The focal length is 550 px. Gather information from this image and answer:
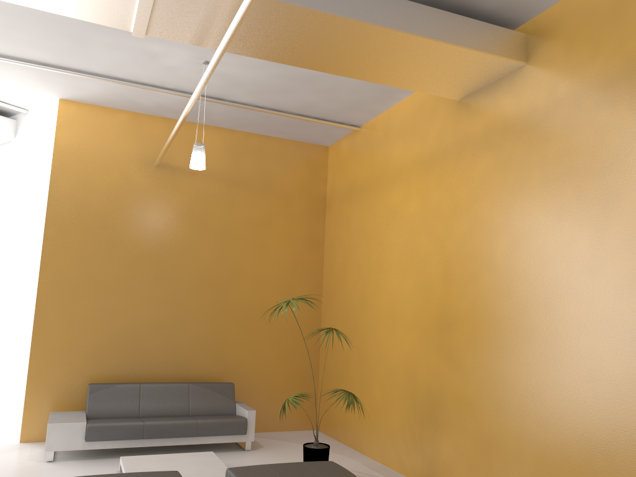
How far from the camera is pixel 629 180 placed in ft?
13.0

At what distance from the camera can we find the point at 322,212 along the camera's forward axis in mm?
8888

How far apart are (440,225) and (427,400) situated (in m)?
1.89

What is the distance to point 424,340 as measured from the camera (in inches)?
239

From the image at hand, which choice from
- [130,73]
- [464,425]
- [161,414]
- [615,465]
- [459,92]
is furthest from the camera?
[161,414]

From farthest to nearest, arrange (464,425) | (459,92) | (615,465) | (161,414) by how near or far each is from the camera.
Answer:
(161,414)
(459,92)
(464,425)
(615,465)

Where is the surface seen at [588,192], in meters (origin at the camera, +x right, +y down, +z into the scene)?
(2.10, -0.35, 4.27)

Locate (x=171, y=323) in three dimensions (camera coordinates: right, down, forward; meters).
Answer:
(-2.07, 1.20, 7.75)

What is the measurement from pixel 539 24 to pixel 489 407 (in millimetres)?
3490

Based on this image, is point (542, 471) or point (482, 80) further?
point (482, 80)

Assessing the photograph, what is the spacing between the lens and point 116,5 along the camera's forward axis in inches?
166

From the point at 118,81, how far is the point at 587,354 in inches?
231

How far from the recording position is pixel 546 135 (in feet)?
15.5

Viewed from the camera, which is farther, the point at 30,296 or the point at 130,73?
the point at 30,296

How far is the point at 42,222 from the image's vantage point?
23.9 ft

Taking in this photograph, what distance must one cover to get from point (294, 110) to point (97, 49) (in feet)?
8.51

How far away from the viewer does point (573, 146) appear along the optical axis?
4.45m

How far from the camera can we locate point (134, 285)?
25.0ft

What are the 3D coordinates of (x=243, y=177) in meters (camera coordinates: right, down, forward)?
(-1.13, -0.94, 8.42)

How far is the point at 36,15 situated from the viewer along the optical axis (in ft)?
17.5

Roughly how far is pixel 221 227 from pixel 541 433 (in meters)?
5.25

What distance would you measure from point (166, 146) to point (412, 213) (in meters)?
3.17

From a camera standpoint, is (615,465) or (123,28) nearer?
(615,465)
